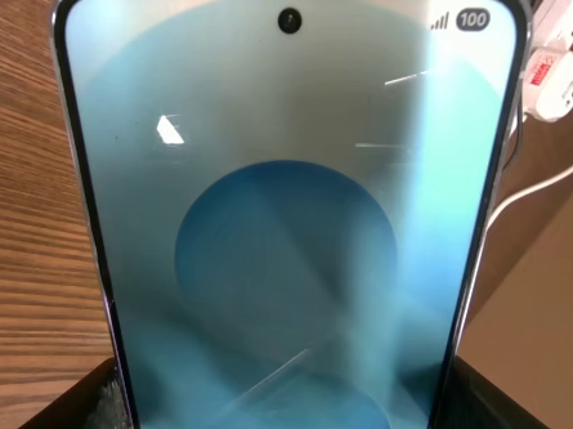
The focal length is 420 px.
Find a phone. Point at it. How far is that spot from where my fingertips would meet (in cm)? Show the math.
Where the fingertips would meet: at (278, 380), depth ≈ 9.5 cm
Phone: at (289, 123), depth ≈ 6.5 cm
Forward = object depth - fingertip depth = 6.5 - 9.5 = -3.0 cm
Right of the fingertips ≈ 0.2 cm
Down from the fingertips ≈ -5.1 cm
Distance = √(forward² + right² + down²) = √((-3.0)² + 0.2² + (-5.1)²) = 5.9 cm
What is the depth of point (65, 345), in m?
0.26
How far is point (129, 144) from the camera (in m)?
0.07
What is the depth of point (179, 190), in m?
0.07
